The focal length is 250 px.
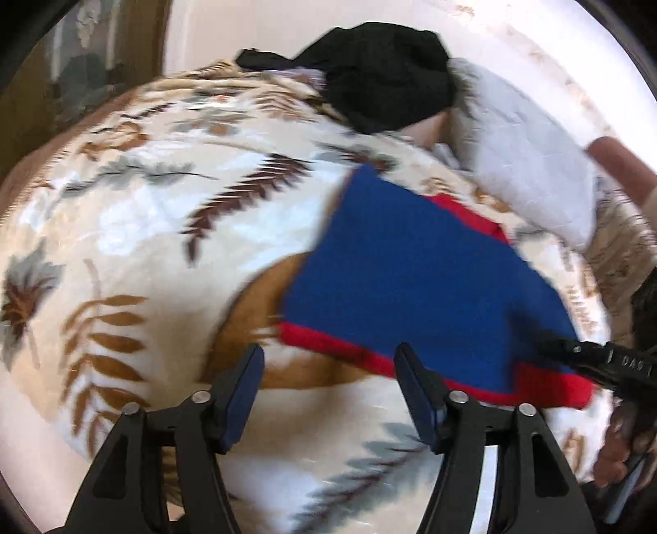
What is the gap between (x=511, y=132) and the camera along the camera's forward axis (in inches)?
15.04

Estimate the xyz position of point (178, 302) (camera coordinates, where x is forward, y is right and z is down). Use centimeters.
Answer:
(15.5, -10.4, 1.4)

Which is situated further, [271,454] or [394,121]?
[394,121]

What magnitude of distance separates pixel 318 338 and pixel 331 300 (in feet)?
0.10

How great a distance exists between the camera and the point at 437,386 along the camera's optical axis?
0.262ft

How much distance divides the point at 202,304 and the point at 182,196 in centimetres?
12.9

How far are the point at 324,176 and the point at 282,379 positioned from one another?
248mm

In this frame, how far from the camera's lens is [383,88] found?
43.0cm

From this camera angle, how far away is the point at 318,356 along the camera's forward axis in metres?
0.16

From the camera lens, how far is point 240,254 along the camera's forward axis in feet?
0.64

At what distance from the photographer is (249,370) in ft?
0.30

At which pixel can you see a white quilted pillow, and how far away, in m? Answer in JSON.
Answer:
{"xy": [526, 164], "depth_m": 0.395}

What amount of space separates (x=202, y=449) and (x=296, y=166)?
0.31 meters

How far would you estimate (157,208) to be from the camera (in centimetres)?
19.4

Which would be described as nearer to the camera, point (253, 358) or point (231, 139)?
point (253, 358)

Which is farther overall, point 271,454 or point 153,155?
point 153,155

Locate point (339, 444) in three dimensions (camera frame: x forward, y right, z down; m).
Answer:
(0.133, 0.007, 0.100)

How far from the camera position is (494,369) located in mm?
173
